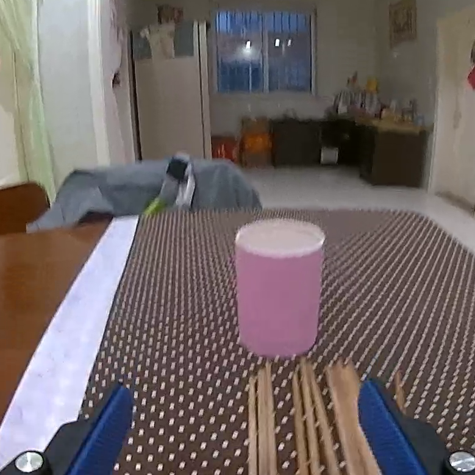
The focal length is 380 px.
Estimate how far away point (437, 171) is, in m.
3.243
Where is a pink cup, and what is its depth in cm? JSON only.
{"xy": [278, 256], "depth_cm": 29.5}
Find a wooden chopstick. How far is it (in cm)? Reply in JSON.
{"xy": [296, 388], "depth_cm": 30.4}
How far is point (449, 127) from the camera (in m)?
3.016
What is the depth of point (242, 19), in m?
3.663
